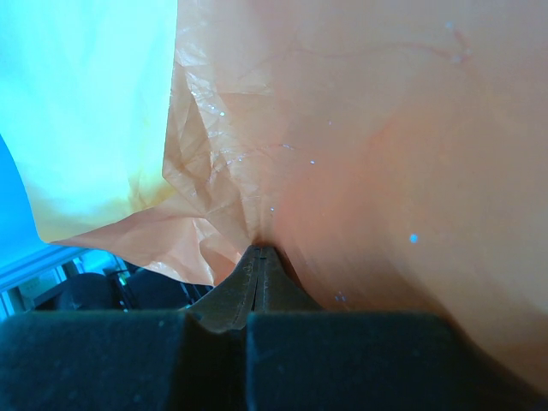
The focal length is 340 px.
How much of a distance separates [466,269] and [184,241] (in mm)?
146

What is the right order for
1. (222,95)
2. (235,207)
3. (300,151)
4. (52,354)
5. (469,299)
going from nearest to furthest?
(52,354)
(469,299)
(300,151)
(222,95)
(235,207)

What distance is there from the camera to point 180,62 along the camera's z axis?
0.423ft

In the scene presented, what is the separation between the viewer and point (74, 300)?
1.098ft

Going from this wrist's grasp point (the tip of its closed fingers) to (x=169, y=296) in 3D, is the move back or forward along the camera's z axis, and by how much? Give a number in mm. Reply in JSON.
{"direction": "forward", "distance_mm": 233}

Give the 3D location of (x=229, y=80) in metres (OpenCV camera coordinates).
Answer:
(-0.016, -0.042, 0.112)

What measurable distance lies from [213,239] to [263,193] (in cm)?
5.1

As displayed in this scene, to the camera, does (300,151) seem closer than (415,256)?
No

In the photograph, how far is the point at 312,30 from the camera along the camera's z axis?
0.074m

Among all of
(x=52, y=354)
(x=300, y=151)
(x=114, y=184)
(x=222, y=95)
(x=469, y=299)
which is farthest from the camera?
(x=114, y=184)

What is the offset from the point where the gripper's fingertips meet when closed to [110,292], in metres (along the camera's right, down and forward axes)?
(-0.170, 0.071, 0.205)

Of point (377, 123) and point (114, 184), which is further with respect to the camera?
point (114, 184)

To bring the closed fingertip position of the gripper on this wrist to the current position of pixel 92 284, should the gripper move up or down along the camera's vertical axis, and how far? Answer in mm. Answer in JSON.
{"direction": "down", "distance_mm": 63}

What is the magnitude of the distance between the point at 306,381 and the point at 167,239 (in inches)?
6.69

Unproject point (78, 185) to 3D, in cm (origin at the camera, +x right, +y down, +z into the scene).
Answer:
(-11.5, -1.3, 19.4)

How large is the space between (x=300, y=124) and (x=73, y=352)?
76mm

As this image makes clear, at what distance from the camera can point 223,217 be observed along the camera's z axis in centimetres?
14.5

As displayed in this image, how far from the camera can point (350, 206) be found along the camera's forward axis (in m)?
0.087

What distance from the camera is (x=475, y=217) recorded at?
0.185 ft

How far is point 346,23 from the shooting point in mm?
66

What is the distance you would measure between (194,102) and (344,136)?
75 mm

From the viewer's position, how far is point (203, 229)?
16.6 cm

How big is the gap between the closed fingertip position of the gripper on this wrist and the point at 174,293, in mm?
273

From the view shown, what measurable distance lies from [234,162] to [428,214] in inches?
3.23

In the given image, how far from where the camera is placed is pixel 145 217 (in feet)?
0.606

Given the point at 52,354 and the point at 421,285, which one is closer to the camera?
the point at 52,354

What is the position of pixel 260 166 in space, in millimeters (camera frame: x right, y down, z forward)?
(-6, -14, 119)
